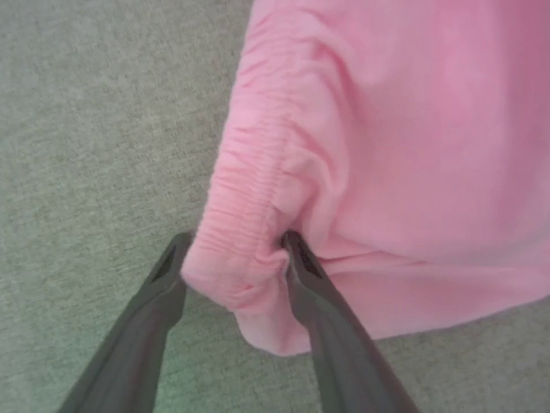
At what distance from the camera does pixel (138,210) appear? 9.4 cm
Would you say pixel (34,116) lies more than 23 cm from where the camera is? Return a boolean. false
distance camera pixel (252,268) 8.3 cm
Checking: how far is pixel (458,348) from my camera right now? 10.2 cm
